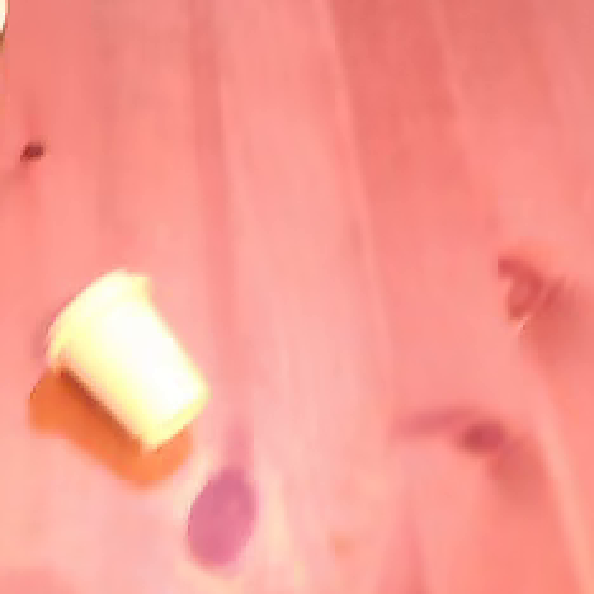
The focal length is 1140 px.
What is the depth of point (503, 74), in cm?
46.2
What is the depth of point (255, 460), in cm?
33.7
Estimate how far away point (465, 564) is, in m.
0.33
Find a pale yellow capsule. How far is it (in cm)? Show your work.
Position in the image: (128, 361)
Opposite edges: (74, 298), (195, 418)
Size in the image = sqrt((195 - 74)^2 + (418 - 298)^2) = 170 px
True size: about 4.8 cm
Distance from the camera = focal length * true size / size in the image = 1140 * 4.8 / 170 = 32.2 cm
